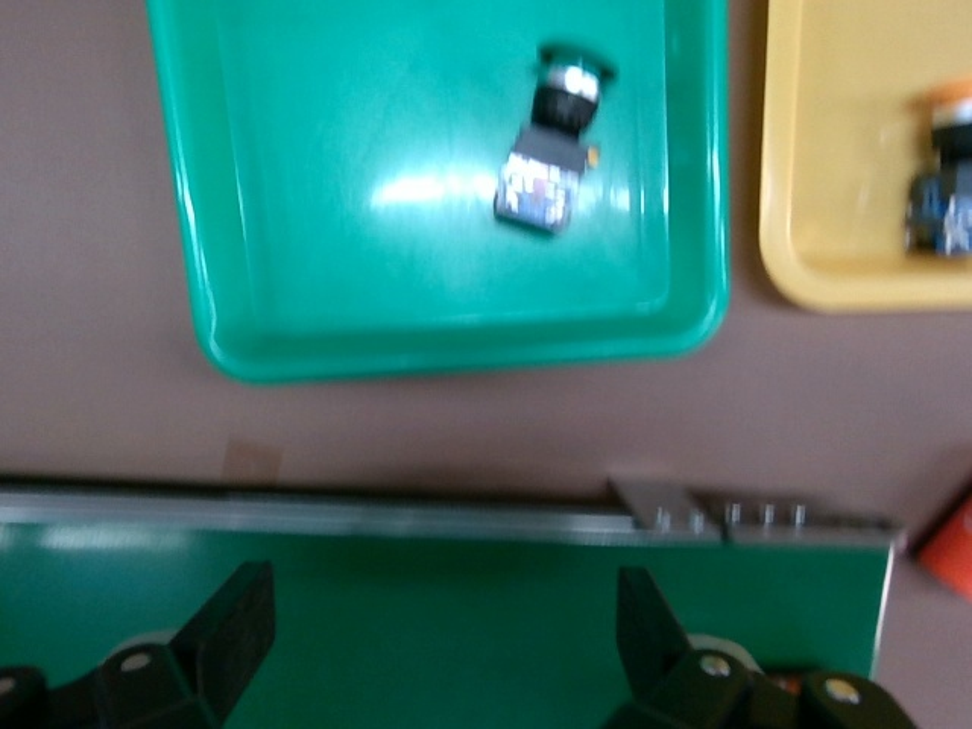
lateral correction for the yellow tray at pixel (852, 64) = right
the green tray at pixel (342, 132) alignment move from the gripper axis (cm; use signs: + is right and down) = [-5.9, -15.8]
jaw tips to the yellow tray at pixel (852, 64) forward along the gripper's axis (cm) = 13.6
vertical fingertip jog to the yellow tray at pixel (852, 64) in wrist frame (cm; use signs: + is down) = -19.0
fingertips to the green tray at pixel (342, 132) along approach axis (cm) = 14.0
